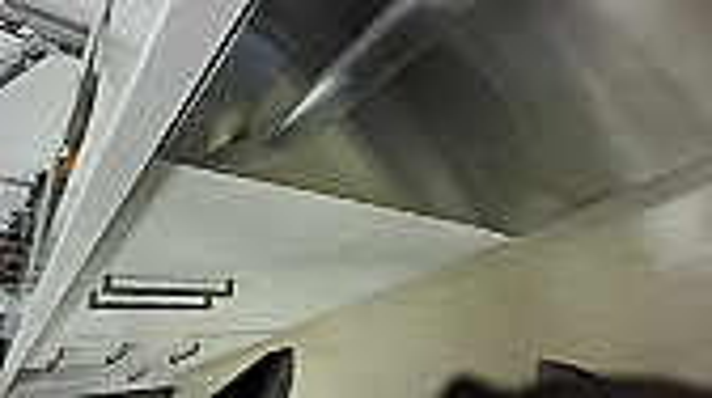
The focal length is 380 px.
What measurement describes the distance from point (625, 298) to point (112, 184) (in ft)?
2.880

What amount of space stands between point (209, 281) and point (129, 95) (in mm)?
612

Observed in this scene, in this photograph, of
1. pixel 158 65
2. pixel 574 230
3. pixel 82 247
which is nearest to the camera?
pixel 158 65

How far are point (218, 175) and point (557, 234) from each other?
0.742m

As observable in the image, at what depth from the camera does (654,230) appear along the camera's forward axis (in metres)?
0.731

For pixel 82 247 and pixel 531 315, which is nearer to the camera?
pixel 82 247

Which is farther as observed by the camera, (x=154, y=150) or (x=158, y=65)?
(x=154, y=150)

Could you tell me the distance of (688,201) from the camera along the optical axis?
2.303ft

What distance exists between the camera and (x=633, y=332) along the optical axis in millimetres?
729

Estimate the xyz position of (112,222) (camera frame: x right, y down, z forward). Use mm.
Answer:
(-329, 32, 516)

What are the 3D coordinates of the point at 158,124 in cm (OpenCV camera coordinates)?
(-15.8, -6.0, 30.8)

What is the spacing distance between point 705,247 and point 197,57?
0.859 m

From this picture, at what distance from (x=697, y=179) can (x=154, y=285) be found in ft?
3.459

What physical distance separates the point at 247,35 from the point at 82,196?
10.76 inches

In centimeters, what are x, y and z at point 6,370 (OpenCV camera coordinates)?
(-106.0, 52.3, 115.6)

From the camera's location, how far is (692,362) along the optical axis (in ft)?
2.175

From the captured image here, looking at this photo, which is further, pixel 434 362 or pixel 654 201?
pixel 434 362

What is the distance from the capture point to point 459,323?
3.244 feet

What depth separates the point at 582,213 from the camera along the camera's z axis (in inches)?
32.41

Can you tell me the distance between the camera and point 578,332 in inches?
31.26

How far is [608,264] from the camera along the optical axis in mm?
776

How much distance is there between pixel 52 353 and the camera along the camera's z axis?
1.260 m

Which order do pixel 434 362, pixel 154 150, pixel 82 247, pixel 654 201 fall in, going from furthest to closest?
pixel 434 362, pixel 654 201, pixel 82 247, pixel 154 150
